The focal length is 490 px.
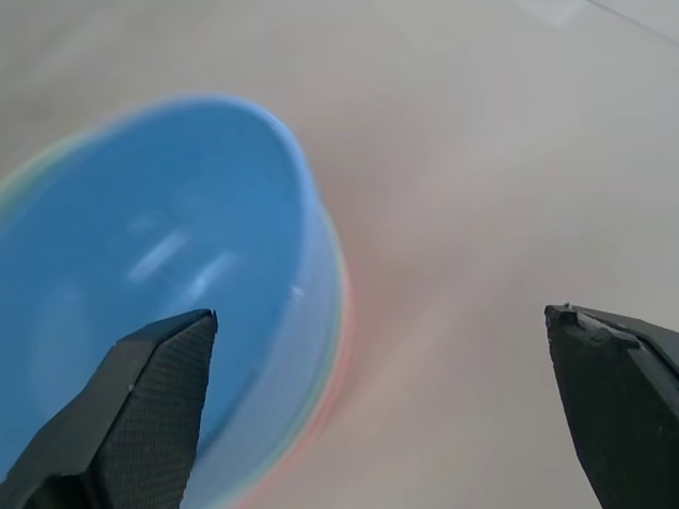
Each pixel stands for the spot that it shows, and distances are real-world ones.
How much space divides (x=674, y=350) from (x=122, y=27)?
14.30 inches

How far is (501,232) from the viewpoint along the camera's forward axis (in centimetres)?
21.9

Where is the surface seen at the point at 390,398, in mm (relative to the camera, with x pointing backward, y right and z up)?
(-191, 20, -57)

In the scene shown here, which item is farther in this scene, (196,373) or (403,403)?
(403,403)

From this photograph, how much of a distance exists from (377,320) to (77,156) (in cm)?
13.7

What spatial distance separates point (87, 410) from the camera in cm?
6.3

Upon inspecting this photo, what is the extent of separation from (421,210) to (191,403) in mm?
163

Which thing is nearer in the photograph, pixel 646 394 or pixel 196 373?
pixel 646 394

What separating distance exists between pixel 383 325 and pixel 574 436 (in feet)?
0.394

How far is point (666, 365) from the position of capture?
6.9 centimetres

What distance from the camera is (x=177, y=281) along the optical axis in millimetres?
200

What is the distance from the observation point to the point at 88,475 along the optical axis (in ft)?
0.183

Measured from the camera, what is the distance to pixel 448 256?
21.7 centimetres

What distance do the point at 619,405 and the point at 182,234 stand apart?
172 millimetres

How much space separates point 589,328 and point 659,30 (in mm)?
247

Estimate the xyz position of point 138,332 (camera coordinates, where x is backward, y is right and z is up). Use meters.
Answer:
(-0.085, -0.035, -0.014)

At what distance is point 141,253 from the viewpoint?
0.661 feet

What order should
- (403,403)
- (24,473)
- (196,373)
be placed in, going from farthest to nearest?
(403,403)
(196,373)
(24,473)

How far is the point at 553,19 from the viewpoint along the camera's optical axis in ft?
0.887

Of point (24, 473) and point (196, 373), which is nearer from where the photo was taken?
point (24, 473)

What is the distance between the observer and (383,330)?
0.204m

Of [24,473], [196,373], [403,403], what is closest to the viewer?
[24,473]

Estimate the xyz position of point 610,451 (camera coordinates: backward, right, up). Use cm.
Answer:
(-7.5, 4.3, -3.1)
